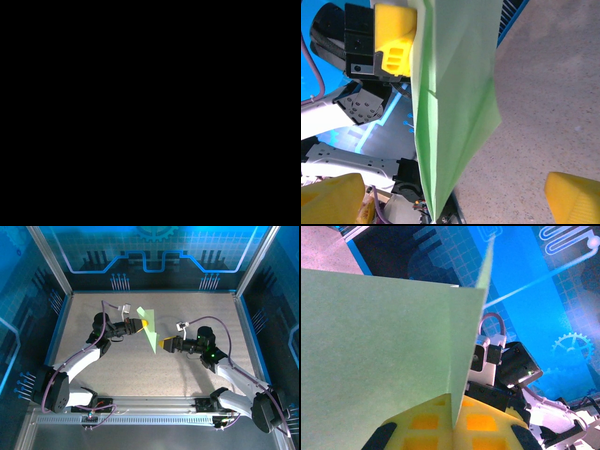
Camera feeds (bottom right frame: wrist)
Comparing the spot at (511, 366) and the spot at (382, 250), the smaller distance from the camera belongs to the spot at (511, 366).
Comparing the spot at (434, 427) and the spot at (445, 259), the smaller distance from the camera belongs to the spot at (434, 427).
The distance from the camera to the spot at (489, 306) comes out to 27.5 inches.
The spot at (569, 260) lies at roughly 24.3 inches from the camera.
The distance from the spot at (445, 259) to the spot at (434, 427) is 28.1 inches.
The spot at (461, 247) appears at a camera distance of 26.6 inches.
